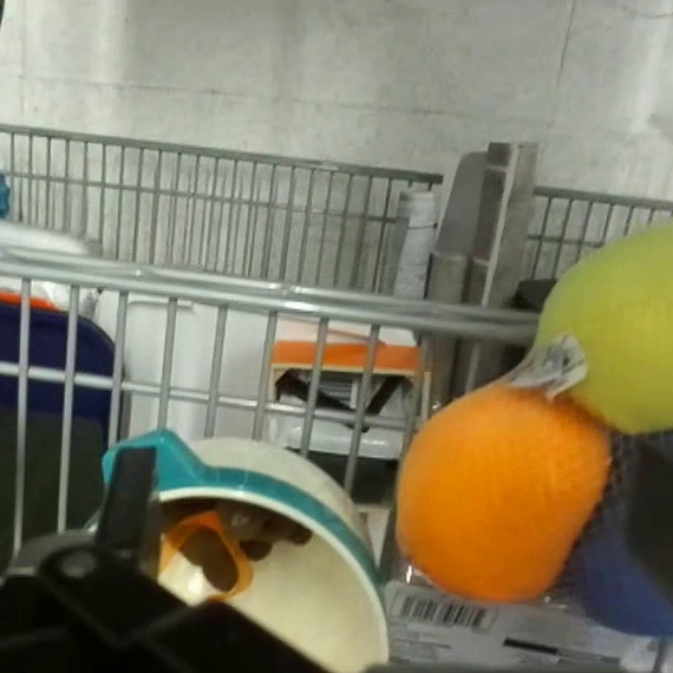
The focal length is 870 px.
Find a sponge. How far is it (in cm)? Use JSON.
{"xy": [504, 465], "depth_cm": 29.1}
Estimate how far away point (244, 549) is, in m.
0.34
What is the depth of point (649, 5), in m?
0.95
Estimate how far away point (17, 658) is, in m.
0.11
